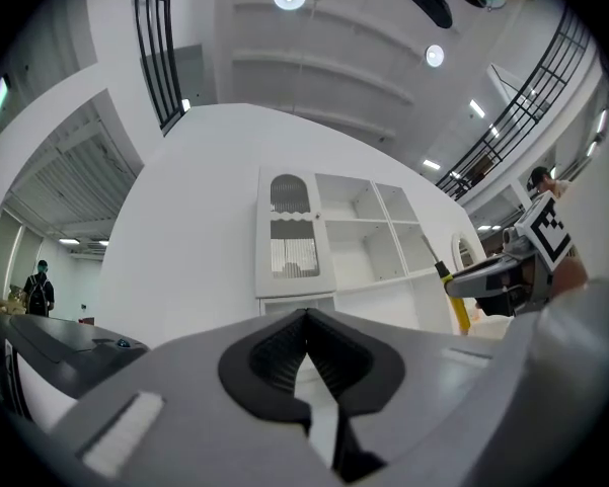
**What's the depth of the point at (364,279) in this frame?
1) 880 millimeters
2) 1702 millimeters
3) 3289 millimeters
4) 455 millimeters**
1) 880 millimeters

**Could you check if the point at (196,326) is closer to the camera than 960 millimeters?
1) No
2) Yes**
2) Yes

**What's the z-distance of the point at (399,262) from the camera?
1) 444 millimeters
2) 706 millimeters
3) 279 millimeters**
2) 706 millimeters

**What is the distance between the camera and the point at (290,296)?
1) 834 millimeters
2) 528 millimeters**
2) 528 millimeters

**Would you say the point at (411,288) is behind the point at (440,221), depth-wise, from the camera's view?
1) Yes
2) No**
2) No

